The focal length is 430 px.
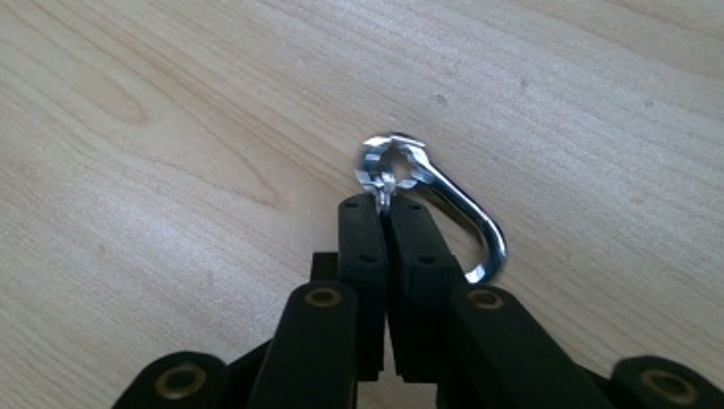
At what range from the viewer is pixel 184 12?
127 millimetres

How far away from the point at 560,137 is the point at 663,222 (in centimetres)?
3.5

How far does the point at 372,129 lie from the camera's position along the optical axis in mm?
122

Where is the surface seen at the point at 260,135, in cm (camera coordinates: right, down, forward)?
(-3.0, -2.0, 12.4)

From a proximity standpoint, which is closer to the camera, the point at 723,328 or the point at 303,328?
the point at 303,328

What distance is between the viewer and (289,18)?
0.412ft

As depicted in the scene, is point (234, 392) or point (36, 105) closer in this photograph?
point (234, 392)

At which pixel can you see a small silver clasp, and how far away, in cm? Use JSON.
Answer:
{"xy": [465, 208], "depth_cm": 11.9}

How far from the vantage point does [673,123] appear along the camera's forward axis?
0.386ft

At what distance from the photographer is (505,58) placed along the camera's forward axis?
121 millimetres

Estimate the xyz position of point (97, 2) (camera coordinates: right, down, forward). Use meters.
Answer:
(-0.081, -0.062, 0.129)

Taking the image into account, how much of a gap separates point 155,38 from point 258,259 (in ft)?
0.242

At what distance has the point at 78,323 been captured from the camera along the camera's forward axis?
123 mm

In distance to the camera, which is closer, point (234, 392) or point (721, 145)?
point (234, 392)

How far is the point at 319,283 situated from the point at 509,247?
63mm

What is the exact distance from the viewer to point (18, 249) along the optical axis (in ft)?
0.411

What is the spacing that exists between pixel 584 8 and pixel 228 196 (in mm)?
112

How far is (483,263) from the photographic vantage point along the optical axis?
0.118 m
